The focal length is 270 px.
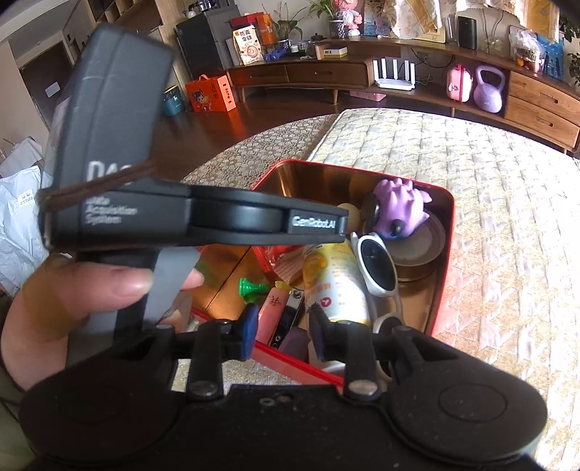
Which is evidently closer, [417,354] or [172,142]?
[417,354]

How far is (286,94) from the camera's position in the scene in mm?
1935

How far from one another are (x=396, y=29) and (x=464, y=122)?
1.357m

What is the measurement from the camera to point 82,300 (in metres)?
0.077

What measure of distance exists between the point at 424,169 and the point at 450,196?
145 mm

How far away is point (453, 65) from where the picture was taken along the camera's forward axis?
1.064 metres

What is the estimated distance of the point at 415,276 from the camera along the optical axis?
0.684ft

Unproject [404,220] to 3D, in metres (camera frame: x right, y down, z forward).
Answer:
(0.091, -0.020, 0.192)

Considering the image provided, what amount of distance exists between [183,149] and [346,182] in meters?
1.747

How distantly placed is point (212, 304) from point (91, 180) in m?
0.199

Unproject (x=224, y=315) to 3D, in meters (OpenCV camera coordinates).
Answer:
(-0.055, 0.062, 0.238)

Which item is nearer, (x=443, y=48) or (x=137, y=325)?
(x=137, y=325)

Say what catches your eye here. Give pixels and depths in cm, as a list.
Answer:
- nail clipper (290, 312): 21.5 cm
- purple spiky toy (399, 210): 19.1 cm
- yellow can (333, 282): 18.2 cm
- pink tube (270, 307): 21.9 cm
- green pawn (250, 288): 23.7 cm

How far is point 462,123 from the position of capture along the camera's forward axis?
1.239 feet

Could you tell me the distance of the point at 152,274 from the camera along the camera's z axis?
10.1 cm

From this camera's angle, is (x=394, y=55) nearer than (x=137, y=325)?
No

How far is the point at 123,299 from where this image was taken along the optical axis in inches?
3.48

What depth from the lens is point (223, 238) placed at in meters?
0.094
